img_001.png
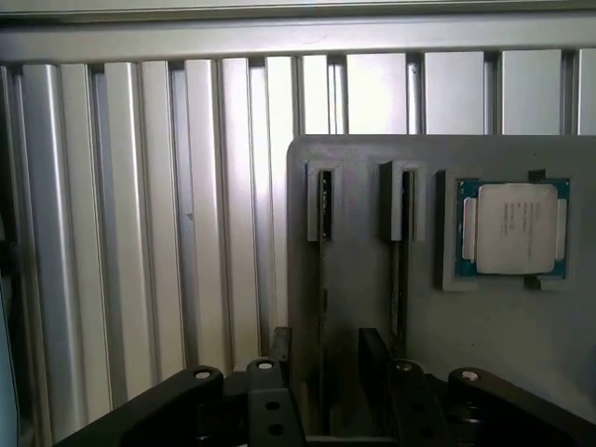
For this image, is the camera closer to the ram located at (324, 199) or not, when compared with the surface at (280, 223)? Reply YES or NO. YES
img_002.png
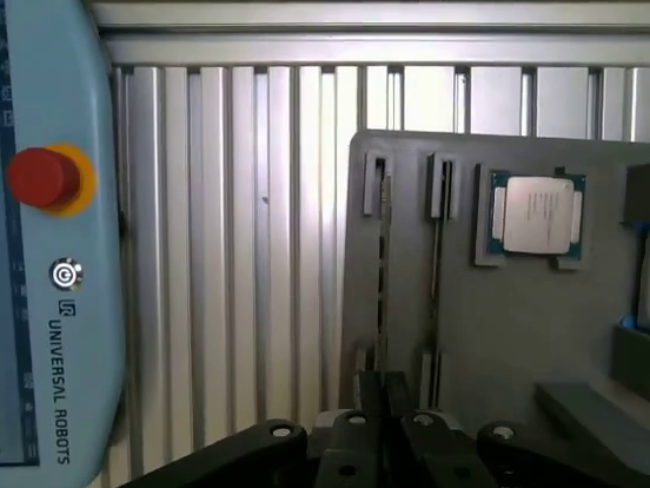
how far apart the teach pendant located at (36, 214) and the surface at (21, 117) 2.0 inches
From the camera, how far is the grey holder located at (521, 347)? 10.6 inches
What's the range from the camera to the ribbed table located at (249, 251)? 11.1 inches
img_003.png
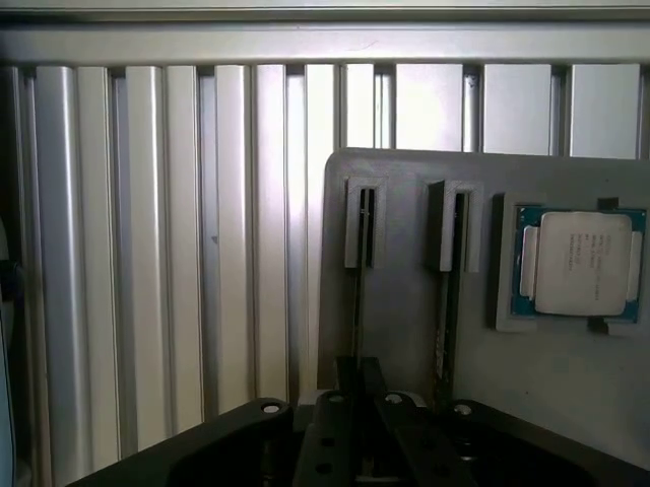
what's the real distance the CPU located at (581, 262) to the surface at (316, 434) 5.2 inches
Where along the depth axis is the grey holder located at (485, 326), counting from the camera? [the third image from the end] 7.2 inches
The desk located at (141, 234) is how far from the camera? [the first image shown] 7.3 inches
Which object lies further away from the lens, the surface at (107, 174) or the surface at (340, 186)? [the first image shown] the surface at (107, 174)
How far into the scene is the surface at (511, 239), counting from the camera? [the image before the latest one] 9.9 inches
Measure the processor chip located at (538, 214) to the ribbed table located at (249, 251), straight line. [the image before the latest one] 6.6 inches
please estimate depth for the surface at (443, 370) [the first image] 7.3 inches
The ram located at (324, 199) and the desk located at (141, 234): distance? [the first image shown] 3.8 inches
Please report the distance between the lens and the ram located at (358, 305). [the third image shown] 6.7 inches
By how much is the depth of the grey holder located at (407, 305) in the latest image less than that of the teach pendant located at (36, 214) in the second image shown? 2.7 inches
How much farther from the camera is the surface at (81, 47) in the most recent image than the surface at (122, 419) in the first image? 3.9 inches
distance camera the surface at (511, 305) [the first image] 7.2 inches
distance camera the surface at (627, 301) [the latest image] 6.5 inches
